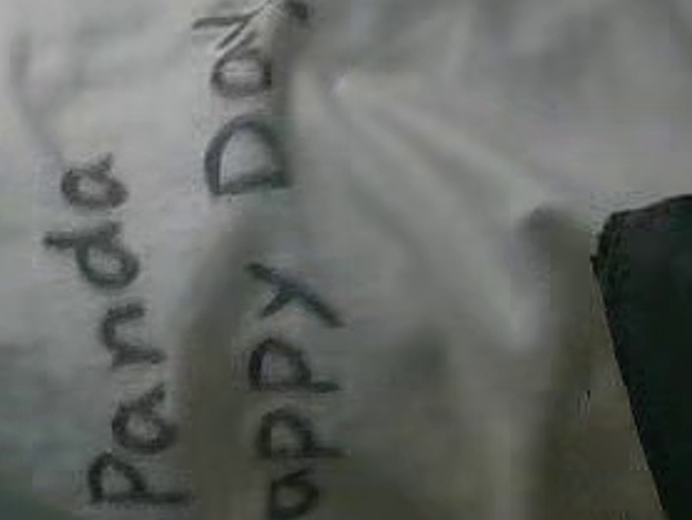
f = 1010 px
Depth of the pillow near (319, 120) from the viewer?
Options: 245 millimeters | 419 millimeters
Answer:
245 millimeters
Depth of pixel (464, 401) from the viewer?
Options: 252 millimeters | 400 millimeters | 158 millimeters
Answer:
252 millimeters
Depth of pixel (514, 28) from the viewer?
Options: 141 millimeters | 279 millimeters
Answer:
279 millimeters
